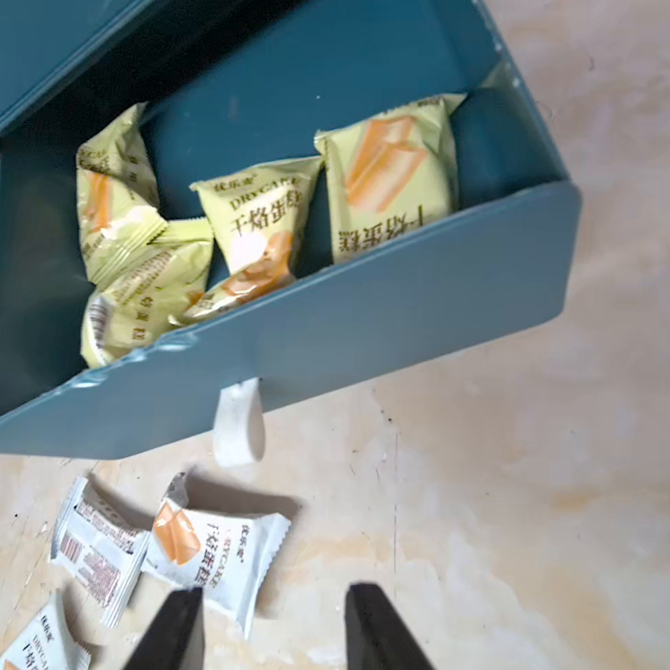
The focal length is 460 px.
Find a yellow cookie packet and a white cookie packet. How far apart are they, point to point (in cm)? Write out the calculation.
Yellow cookie packet: pixel (114, 174), depth ≈ 21.3 cm
White cookie packet: pixel (211, 551), depth ≈ 24.1 cm
Difference across the image ≈ 17.8 cm
Depth difference = 24.1 - 21.3 = 2.8 cm
Straight-line distance = sqrt(difference across the image^2 + depth difference^2) = sqrt(17.8^2 + 2.8^2) = 18.0 cm
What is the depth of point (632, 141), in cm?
20.8
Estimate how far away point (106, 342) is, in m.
0.174
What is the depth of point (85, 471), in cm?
32.9
